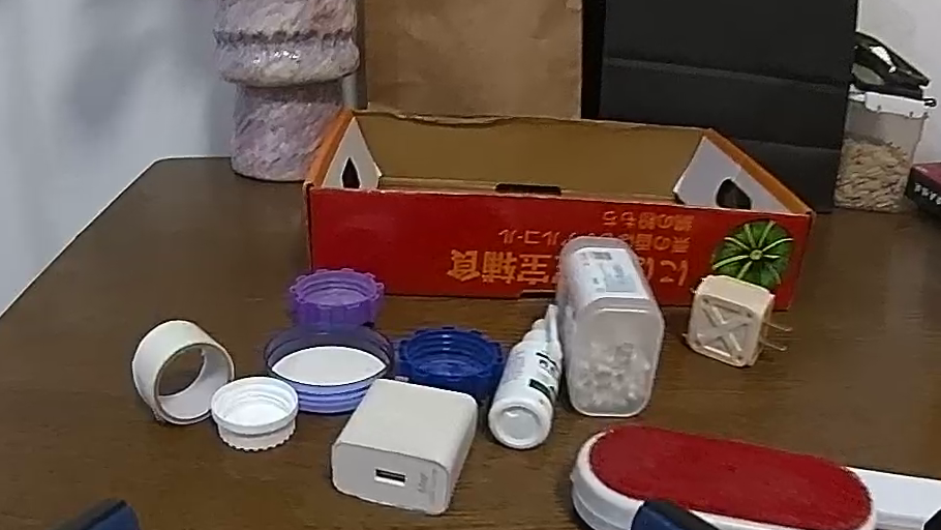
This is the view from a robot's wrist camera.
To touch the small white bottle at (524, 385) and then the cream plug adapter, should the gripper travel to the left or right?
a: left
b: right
b: right
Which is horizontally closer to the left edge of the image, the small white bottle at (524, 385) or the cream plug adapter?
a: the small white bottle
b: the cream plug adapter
a: the small white bottle
